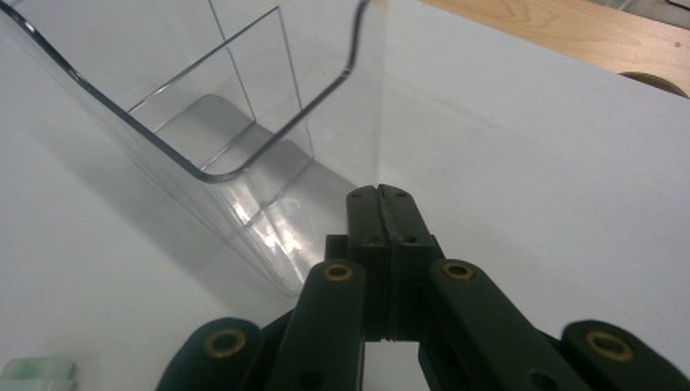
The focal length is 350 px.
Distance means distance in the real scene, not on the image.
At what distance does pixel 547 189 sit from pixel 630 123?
0.066m

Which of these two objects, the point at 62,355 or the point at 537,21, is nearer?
the point at 62,355

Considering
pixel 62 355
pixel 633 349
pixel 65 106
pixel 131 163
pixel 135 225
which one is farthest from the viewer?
pixel 65 106

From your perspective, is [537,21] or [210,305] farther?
[537,21]

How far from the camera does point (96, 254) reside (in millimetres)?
159

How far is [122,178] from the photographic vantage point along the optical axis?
0.593 feet

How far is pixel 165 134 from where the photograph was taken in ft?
0.636

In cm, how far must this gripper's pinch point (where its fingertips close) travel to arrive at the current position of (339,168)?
6.8

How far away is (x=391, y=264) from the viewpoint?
8.0cm

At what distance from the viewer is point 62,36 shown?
251mm

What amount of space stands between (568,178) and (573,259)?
0.042 m

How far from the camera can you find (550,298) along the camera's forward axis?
137 mm

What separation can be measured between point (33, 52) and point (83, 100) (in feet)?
0.245

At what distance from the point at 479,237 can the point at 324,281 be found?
0.337 feet

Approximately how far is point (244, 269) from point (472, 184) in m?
0.110

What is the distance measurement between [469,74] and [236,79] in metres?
0.138

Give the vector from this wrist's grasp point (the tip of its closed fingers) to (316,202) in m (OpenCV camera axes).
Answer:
(-0.022, -0.005, 0.053)

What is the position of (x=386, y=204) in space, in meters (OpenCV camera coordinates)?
(0.012, 0.002, 0.100)

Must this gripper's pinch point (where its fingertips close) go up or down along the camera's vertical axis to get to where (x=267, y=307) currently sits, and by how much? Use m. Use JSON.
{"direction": "down", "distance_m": 0.036}

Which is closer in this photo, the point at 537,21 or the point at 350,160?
the point at 350,160

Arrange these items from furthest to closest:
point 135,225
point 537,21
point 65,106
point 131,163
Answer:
1. point 537,21
2. point 65,106
3. point 131,163
4. point 135,225

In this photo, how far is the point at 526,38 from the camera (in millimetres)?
243

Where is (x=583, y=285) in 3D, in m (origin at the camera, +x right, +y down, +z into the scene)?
(0.095, 0.035, 0.139)

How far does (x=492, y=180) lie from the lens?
0.167m

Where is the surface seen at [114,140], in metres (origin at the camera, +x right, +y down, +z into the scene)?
(-0.126, -0.031, 0.194)

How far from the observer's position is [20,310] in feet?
0.484

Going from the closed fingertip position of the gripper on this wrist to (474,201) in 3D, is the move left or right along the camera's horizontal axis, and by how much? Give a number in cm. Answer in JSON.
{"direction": "right", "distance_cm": 5.1}
